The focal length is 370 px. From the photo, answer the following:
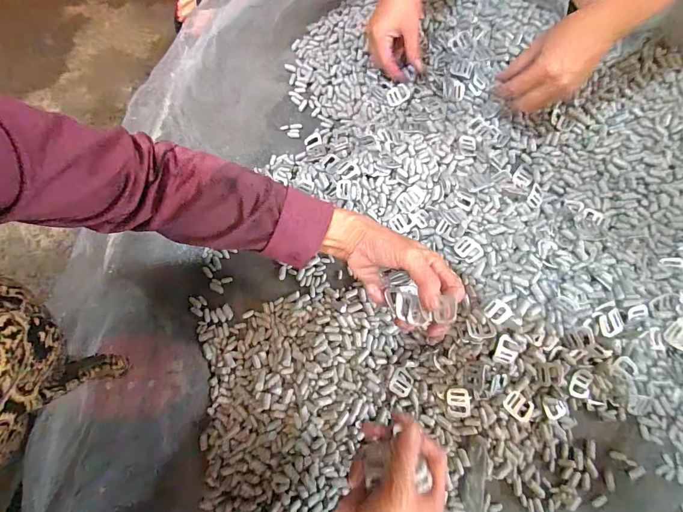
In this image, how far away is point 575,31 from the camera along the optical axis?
40.4cm

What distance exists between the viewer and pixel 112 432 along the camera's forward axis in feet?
1.358

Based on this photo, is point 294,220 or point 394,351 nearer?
point 294,220

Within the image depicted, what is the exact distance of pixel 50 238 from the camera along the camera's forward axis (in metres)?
0.685

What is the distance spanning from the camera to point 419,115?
528mm

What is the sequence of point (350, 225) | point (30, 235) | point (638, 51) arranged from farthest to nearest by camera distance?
point (30, 235) → point (638, 51) → point (350, 225)

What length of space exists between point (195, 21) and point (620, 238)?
2.294 ft

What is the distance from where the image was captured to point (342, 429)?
42.1 centimetres

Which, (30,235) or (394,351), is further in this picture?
(30,235)

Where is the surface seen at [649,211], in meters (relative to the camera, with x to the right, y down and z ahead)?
(0.410, -0.060, 0.489)

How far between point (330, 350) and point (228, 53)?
0.481 metres

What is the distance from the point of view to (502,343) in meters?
0.420

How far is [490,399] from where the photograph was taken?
17.17 inches

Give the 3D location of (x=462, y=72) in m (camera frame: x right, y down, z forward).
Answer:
(0.173, -0.263, 0.524)

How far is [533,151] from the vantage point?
53.1 cm

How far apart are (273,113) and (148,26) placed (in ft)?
1.638

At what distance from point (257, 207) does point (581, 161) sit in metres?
0.458

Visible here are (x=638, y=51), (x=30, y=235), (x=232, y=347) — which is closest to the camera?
(x=232, y=347)

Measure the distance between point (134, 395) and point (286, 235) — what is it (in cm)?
28.2

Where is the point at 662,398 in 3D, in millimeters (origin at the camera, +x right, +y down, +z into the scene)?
(383, 171, 438)

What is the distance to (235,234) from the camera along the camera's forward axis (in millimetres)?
347

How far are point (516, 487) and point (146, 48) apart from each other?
3.351 ft

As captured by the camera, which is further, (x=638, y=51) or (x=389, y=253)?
(x=638, y=51)
